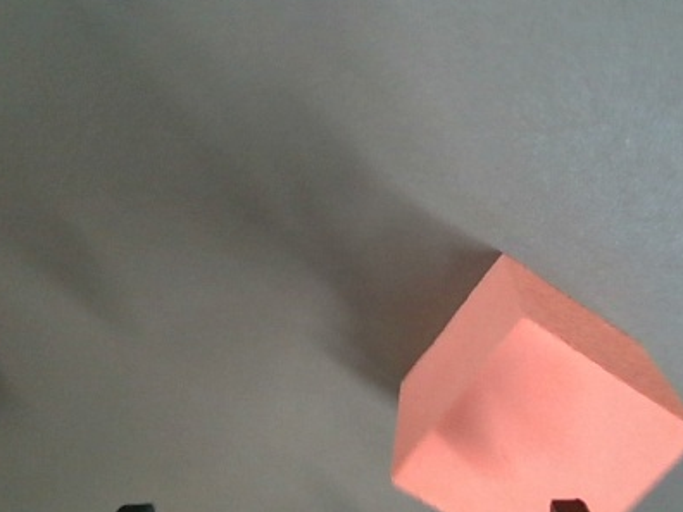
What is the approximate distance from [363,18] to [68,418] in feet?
0.605

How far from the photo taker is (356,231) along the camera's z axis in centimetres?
22.8

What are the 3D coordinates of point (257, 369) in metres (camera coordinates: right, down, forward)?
(-0.030, 0.042, 0.247)

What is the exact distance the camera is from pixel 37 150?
0.236m

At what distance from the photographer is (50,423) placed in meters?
0.265

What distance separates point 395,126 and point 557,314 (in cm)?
7.9

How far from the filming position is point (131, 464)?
10.46 inches

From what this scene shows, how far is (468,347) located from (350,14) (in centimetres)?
10.9

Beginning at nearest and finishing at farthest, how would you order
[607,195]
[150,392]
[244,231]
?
[607,195] < [244,231] < [150,392]

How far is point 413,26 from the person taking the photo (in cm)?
20.8

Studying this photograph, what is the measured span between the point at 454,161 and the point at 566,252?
0.049 m

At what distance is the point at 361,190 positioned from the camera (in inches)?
8.84

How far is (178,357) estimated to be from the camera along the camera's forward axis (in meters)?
0.250

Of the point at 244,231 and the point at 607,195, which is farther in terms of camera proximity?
the point at 244,231

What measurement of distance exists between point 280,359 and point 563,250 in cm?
10.7

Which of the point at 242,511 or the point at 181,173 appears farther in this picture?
the point at 242,511

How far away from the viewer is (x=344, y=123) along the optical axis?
0.219m

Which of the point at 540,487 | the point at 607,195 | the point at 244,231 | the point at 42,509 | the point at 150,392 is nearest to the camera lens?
the point at 540,487

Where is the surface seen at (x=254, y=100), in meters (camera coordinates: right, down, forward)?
(-0.028, -0.051, 0.221)

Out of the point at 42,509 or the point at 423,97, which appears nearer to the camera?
the point at 423,97

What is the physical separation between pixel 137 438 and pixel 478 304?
14.3 centimetres

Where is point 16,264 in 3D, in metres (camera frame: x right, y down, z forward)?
(-0.116, 0.003, 0.249)

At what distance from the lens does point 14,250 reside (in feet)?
0.813
